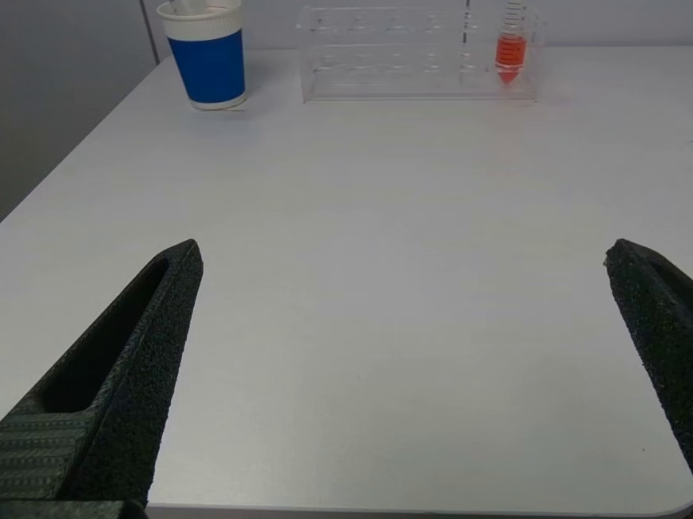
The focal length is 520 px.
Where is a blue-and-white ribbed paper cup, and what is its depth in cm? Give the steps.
Position in the image: (203, 34)
Edges: (176, 59), (242, 47)
Apparent size = √((242 − 176)² + (59 − 47)²) = 67 px
True size ≈ 6.4 cm
Depth = focal length × true size / apparent size = 520 × 6.4 / 67 = 49.7 cm
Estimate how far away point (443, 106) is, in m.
0.504
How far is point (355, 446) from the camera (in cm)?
23.2
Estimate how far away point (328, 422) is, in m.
0.243
